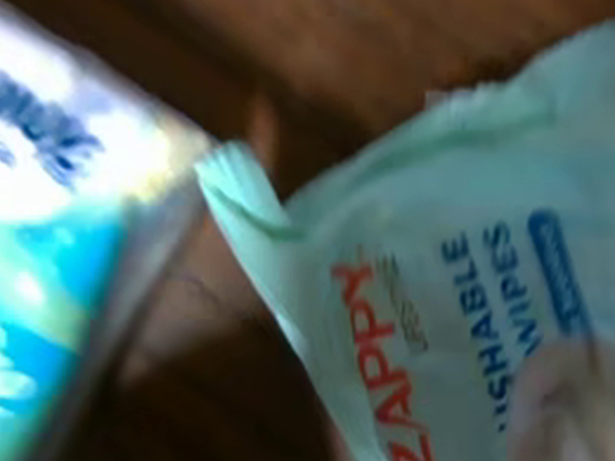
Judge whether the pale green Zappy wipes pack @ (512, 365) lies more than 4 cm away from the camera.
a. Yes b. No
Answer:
a
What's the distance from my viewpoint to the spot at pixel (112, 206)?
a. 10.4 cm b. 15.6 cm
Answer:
a
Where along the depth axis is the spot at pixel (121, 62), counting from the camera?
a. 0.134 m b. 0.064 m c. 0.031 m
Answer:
a
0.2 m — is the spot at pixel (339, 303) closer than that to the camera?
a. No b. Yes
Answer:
b
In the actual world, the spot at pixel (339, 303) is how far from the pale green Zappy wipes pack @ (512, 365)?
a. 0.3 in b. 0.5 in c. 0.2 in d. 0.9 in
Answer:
d
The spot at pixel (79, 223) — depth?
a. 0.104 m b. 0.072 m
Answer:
a
